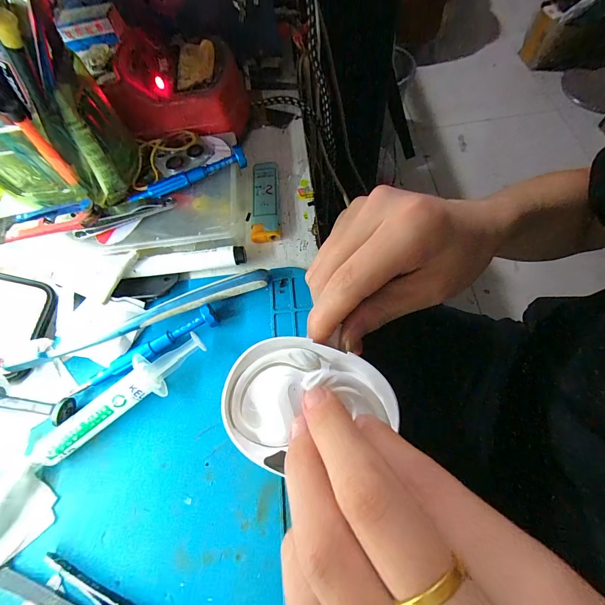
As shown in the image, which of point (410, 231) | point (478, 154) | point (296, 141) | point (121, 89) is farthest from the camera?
point (478, 154)

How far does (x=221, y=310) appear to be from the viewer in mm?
238

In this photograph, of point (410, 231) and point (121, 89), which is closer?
point (410, 231)

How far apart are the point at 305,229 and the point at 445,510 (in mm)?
209

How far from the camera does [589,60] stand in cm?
150.5

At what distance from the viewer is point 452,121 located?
153.1 cm

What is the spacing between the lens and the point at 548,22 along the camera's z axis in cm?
148.7

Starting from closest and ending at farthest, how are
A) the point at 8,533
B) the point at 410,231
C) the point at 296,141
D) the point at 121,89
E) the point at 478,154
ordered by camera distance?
the point at 410,231 < the point at 8,533 < the point at 121,89 < the point at 296,141 < the point at 478,154

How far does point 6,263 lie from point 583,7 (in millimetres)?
2249

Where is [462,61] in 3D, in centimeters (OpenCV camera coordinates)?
(85.8, -129.0, 172.9)

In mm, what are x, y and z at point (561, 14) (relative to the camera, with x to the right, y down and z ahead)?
(1160, -1287, 1445)

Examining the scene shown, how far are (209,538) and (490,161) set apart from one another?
177.4 centimetres

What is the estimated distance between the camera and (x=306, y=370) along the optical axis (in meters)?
0.165

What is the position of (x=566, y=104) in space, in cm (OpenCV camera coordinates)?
(122.8, -91.8, 149.7)

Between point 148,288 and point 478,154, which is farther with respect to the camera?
point 478,154

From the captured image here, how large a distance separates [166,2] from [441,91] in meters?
1.753

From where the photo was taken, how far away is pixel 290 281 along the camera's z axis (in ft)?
0.793

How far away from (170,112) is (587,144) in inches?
74.77

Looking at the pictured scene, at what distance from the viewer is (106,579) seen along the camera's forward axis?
176 millimetres

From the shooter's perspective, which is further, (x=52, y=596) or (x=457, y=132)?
(x=457, y=132)

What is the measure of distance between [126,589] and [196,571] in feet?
0.123

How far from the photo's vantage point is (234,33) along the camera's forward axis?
0.977 ft

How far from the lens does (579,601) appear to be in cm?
7.6
